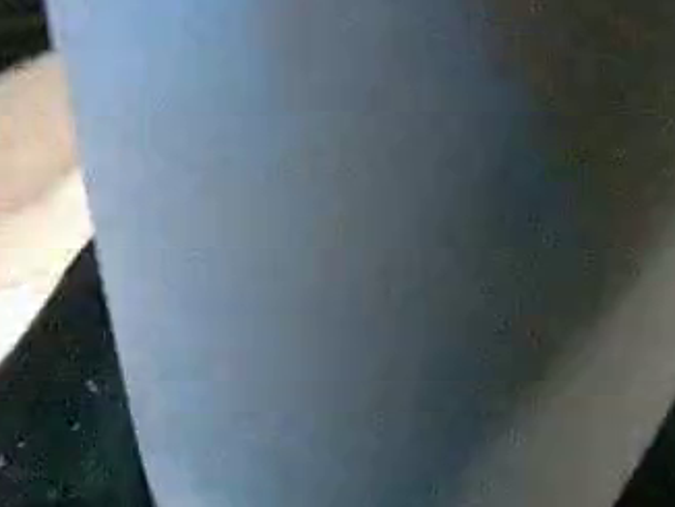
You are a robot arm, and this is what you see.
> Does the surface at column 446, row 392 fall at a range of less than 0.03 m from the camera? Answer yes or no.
No.
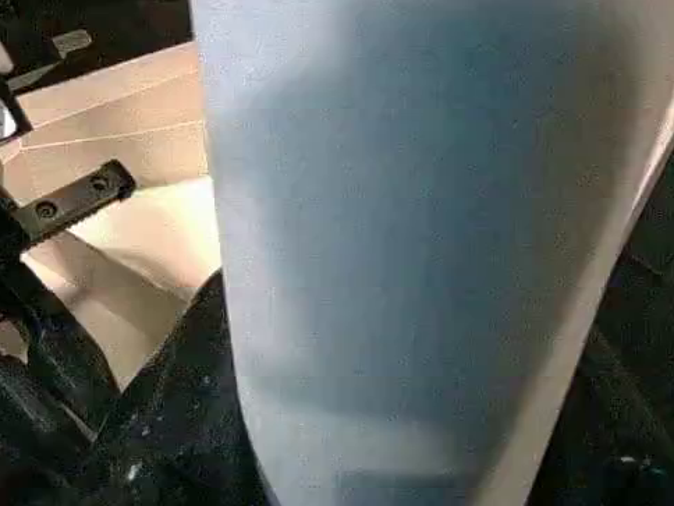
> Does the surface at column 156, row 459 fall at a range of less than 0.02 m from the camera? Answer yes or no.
No.
